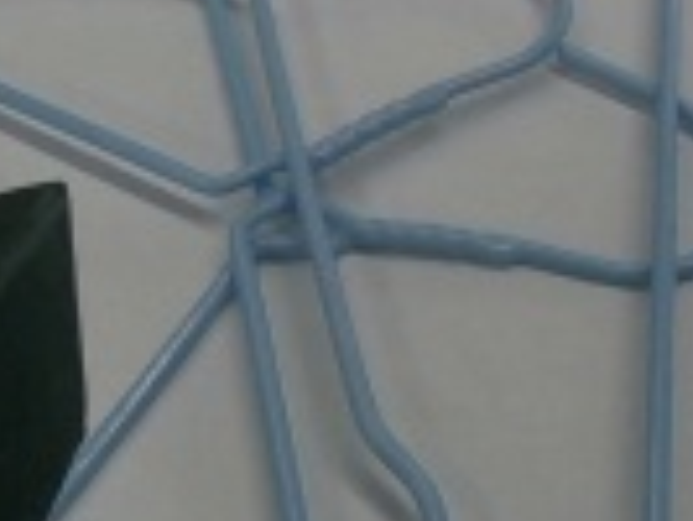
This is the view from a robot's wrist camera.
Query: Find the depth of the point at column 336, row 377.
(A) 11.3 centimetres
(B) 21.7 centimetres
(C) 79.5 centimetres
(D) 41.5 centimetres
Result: (B)
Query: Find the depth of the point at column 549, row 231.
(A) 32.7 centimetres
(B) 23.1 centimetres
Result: (B)
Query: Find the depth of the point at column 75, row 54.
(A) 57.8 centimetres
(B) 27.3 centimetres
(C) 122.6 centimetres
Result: (B)
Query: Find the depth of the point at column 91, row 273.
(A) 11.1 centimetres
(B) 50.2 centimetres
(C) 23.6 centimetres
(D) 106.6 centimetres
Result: (C)
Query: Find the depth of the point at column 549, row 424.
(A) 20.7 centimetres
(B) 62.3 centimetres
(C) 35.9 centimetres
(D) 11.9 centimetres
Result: (A)
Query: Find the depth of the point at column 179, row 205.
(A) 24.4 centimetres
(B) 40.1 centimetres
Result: (A)
